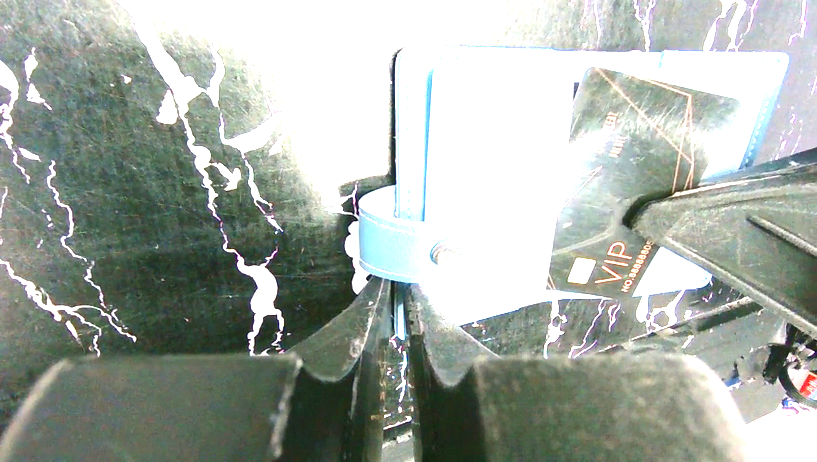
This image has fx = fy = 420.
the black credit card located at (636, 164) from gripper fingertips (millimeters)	97
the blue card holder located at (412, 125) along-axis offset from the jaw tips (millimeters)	25
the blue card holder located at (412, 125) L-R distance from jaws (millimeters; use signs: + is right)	+6
